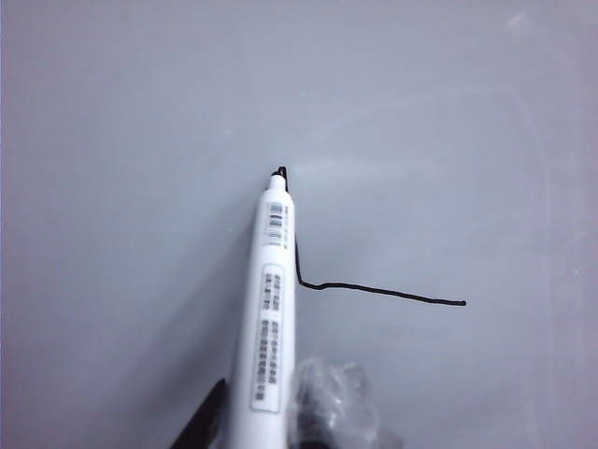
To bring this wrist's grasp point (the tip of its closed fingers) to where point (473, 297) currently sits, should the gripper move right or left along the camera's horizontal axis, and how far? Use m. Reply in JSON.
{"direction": "right", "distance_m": 0.075}

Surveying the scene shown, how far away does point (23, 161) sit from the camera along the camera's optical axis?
0.203 metres

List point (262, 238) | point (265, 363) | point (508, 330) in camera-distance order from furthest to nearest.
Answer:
point (508, 330), point (262, 238), point (265, 363)

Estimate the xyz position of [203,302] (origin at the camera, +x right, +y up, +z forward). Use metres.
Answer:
(-0.048, -0.038, 0.203)

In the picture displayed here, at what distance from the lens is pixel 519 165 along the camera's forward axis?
0.142 metres

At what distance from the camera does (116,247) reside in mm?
205

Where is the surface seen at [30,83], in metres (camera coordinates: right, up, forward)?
(-0.118, 0.060, 0.184)

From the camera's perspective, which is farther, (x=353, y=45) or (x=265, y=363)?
(x=353, y=45)

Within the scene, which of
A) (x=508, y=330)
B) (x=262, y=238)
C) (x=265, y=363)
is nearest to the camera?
(x=265, y=363)

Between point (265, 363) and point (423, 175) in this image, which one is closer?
point (265, 363)

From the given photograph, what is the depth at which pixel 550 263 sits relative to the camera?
0.500 feet

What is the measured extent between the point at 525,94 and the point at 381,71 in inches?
1.79

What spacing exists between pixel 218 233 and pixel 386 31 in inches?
4.15

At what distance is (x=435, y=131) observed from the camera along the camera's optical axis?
0.477 feet

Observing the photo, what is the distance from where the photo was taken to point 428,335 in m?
0.179

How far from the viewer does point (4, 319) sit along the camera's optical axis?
0.243 m

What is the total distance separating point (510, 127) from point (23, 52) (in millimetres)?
194

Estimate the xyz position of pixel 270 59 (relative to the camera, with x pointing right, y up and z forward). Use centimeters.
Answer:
(-1.2, 5.8, 15.1)

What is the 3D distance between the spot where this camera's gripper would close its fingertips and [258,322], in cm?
1.5

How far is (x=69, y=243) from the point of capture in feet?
0.692

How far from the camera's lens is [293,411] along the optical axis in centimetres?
8.5

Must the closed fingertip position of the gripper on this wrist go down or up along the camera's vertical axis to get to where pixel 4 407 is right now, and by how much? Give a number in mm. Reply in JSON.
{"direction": "down", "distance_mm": 83}

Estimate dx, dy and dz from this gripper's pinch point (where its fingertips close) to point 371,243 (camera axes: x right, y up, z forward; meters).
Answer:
(0.036, 0.029, 0.074)

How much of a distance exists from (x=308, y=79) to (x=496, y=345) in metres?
0.127

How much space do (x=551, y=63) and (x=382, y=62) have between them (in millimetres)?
51

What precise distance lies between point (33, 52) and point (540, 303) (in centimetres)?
22.6
